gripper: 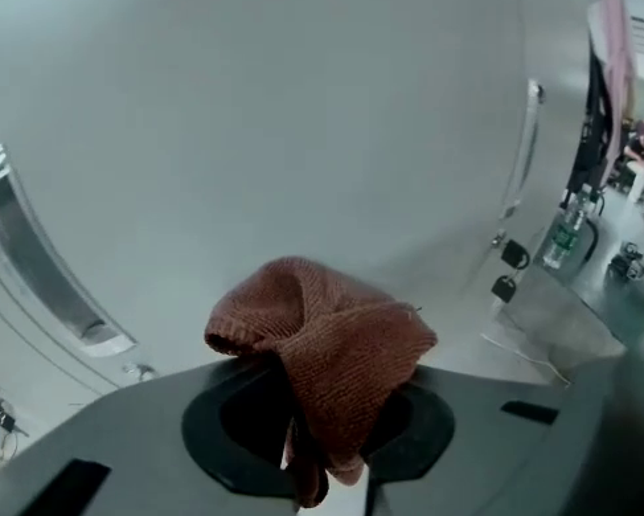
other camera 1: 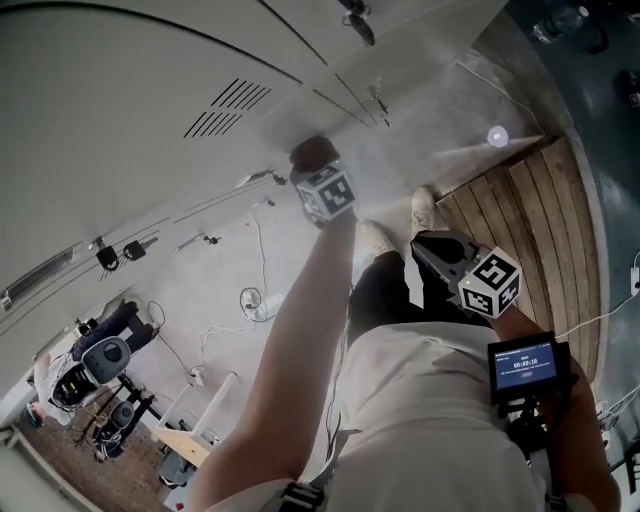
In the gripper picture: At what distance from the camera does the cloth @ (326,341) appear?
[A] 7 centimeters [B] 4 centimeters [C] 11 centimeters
A
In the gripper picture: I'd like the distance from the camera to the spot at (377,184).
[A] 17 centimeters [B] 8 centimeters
B
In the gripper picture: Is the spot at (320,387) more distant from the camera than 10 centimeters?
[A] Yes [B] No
B
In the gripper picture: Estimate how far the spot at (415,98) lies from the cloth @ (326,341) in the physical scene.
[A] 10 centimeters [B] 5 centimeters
A
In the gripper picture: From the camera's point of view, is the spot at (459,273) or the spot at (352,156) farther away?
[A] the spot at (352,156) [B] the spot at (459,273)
B
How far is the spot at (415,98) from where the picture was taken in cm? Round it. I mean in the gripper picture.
6 centimeters
